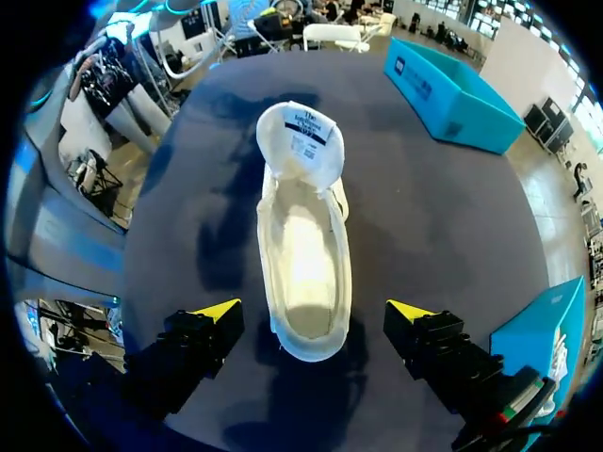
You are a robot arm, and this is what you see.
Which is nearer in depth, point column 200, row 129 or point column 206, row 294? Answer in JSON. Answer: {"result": "point column 206, row 294"}
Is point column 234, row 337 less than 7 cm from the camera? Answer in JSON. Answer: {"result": false}
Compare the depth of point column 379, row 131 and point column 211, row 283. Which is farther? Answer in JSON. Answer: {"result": "point column 379, row 131"}
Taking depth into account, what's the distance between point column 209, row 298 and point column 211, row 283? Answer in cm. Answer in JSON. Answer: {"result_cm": 2.0}
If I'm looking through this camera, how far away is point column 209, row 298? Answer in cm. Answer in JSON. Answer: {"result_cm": 22.8}
